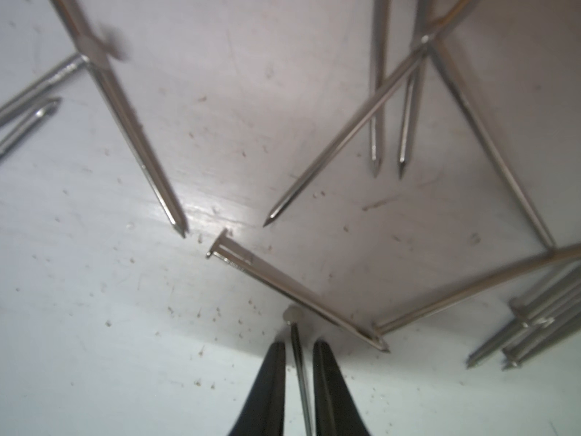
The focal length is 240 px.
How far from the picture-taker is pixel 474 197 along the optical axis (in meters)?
0.066

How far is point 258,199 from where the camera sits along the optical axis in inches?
2.76

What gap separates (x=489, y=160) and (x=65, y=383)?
173mm

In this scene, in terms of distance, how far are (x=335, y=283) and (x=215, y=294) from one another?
0.040 metres

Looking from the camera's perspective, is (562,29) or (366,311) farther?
(366,311)

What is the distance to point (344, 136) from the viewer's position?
6.2 cm

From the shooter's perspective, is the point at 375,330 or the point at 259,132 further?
the point at 375,330

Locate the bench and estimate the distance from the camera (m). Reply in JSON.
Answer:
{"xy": [99, 340], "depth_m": 0.096}

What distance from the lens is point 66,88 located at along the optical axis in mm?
62

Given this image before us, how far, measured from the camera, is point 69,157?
0.069 metres

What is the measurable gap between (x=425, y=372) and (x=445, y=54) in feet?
0.324

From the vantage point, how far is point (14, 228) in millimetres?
79

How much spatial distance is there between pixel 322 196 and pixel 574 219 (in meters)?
0.072

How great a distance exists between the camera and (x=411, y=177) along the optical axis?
2.56 inches

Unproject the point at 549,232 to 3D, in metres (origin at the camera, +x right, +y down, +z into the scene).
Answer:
(0.075, 0.004, 0.069)

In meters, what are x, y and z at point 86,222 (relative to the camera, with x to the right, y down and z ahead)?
(-0.062, 0.001, 0.077)

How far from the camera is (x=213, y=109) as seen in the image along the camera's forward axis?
62mm
